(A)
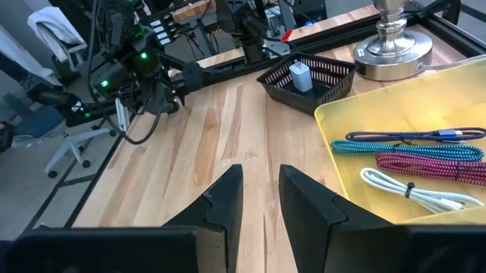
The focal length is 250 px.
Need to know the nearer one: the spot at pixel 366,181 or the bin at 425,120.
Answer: the spot at pixel 366,181
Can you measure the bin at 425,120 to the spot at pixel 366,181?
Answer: about 14.7 centimeters
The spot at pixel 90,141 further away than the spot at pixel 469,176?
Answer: yes
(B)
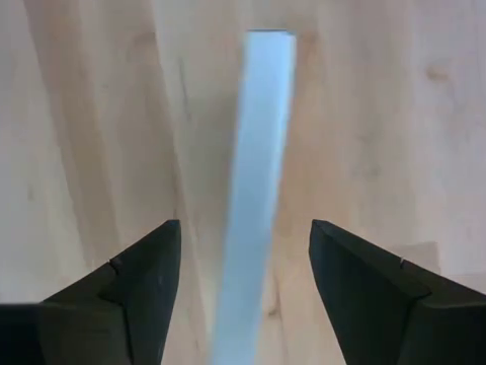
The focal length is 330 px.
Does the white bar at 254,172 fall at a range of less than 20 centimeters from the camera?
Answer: yes
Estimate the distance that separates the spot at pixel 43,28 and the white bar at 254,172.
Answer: about 18.1 centimeters
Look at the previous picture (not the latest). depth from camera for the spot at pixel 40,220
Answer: about 219.2 centimeters
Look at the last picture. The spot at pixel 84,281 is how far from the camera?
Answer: about 6.3 centimeters
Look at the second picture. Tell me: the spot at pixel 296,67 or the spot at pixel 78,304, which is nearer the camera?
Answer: the spot at pixel 78,304
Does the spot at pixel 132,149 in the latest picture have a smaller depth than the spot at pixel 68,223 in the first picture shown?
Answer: yes
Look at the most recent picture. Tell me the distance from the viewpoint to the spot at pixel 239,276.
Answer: about 10.5 centimeters
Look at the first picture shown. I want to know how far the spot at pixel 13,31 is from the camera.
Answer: about 368.2 centimeters
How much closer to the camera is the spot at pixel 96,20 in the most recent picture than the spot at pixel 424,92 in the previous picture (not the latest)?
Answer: 15.2 centimeters
